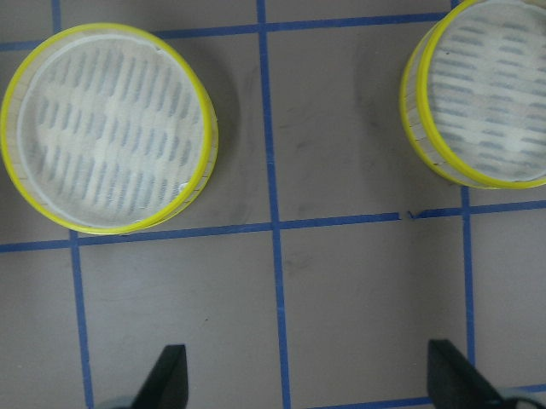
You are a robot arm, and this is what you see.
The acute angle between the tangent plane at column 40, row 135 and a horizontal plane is 16°.
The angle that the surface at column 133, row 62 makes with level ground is 11°.
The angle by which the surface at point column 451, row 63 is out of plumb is 90°.
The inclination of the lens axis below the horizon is 86°.
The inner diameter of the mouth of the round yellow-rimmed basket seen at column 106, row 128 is 207mm.
